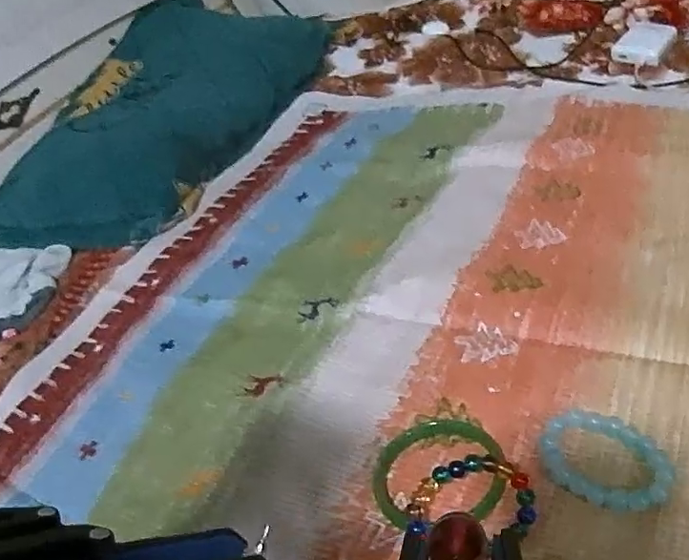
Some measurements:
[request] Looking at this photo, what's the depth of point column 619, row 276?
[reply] 38.5 centimetres
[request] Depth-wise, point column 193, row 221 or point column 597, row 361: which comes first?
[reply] point column 597, row 361
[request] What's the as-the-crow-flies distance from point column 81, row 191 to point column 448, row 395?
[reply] 59.9 centimetres
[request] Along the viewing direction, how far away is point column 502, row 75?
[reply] 76.2 centimetres
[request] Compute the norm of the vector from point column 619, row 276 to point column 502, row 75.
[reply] 47.1 centimetres
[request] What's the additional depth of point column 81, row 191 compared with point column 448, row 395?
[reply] 38.2 centimetres
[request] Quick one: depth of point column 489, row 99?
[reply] 70.3 centimetres
